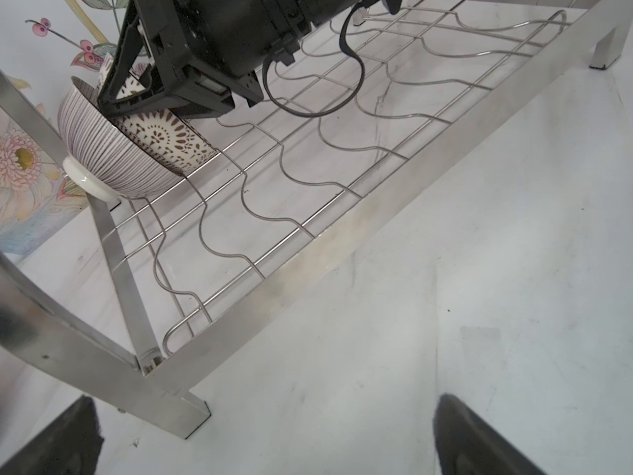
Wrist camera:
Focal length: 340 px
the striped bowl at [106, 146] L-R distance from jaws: 113 mm left
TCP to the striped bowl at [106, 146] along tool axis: 183 mm
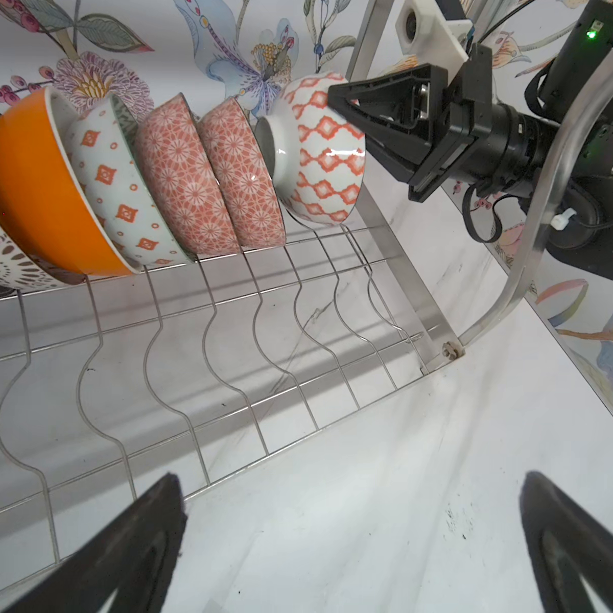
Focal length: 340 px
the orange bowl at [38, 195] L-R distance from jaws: 152 mm left
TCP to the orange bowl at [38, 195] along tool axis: 112 mm
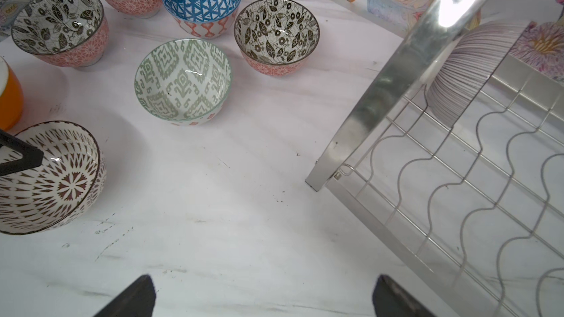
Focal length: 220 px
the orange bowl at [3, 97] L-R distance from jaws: 306 mm left
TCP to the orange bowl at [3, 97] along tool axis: 212 mm
